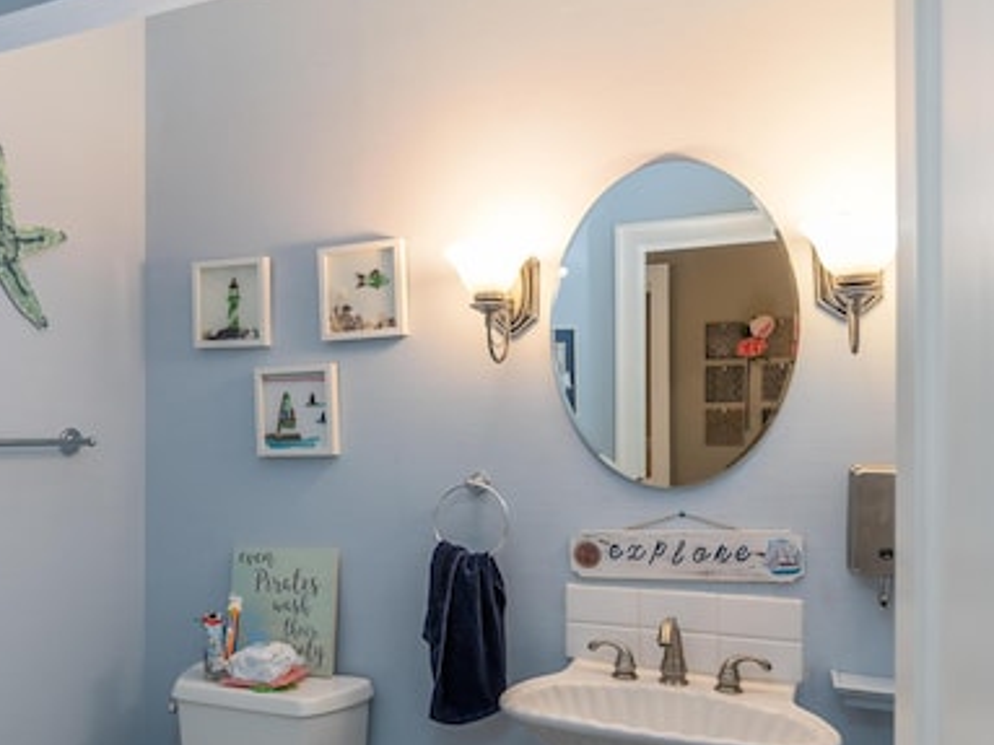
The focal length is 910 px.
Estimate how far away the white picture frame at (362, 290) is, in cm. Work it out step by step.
Endpoints: (364, 240), (363, 340)
Real size ≈ 24.6 cm
Apparent size = √((364 − 363)² + (340 − 240)²) = 100 px
Distance from the camera = focal length × real size ÷ apparent size = 910 × 24.6 ÷ 100 = 223.9 cm
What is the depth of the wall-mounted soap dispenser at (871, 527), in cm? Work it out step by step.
Endpoints: (884, 465), (882, 607)
Real size ≈ 27.2 cm
Apparent size = √((884 − 882)² + (607 − 465)²) = 142 px
Distance from the camera = focal length × real size ÷ apparent size = 910 × 27.2 ÷ 142 = 174.3 cm
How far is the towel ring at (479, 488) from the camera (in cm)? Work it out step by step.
Endpoints: (489, 477), (489, 553)
Real size ≈ 17.6 cm
Apparent size = 553 − 477 = 76 px
Distance from the camera = focal length × real size ÷ apparent size = 910 × 17.6 ÷ 76 = 210.7 cm
